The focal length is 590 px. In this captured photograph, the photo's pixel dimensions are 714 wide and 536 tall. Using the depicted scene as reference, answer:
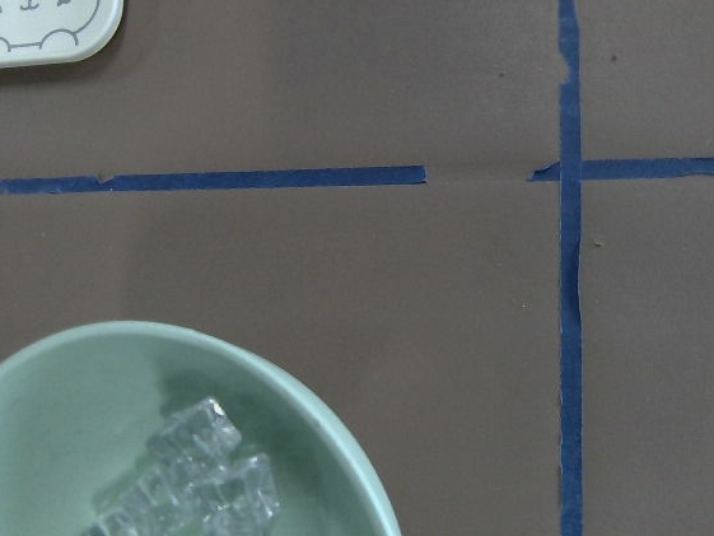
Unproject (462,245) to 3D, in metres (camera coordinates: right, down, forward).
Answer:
(0.055, -0.012, 0.304)

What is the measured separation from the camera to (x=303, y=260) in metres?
0.32

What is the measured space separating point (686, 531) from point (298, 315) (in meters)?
0.21

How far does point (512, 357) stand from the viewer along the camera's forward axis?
11.58 inches

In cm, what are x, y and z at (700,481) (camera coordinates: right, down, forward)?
(15.7, 9.8, 27.2)

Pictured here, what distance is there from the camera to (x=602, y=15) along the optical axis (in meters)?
0.30

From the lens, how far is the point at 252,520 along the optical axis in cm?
19.4

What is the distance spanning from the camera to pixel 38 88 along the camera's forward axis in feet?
1.21

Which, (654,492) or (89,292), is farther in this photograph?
(89,292)

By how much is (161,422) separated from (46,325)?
0.640ft

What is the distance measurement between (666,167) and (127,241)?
29.3 centimetres

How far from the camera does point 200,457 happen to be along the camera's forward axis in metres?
0.20

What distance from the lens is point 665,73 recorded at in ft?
0.96

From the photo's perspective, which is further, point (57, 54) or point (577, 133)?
point (57, 54)

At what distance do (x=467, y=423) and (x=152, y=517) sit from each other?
159 mm

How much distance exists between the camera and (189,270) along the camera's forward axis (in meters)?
0.34

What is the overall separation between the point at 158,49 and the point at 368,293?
0.649 ft

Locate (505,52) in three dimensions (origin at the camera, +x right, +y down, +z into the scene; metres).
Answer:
(0.078, -0.113, 0.309)

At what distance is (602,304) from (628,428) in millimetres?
59

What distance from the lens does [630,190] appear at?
0.29 meters

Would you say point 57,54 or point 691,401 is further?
point 57,54
